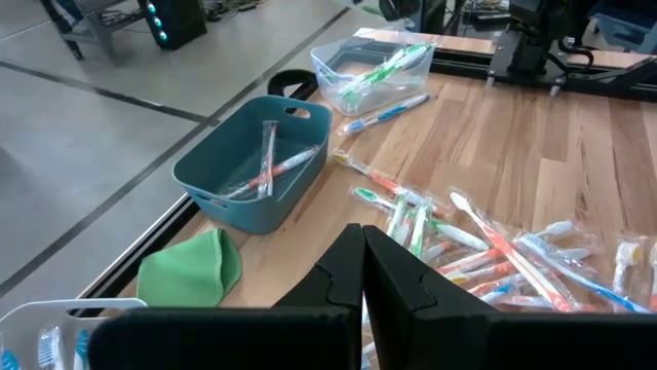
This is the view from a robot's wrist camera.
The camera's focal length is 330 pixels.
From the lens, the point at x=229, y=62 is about 9.3 ft away.
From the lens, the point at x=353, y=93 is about 1.9 ft away.
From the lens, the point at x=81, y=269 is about 4.7 ft away.
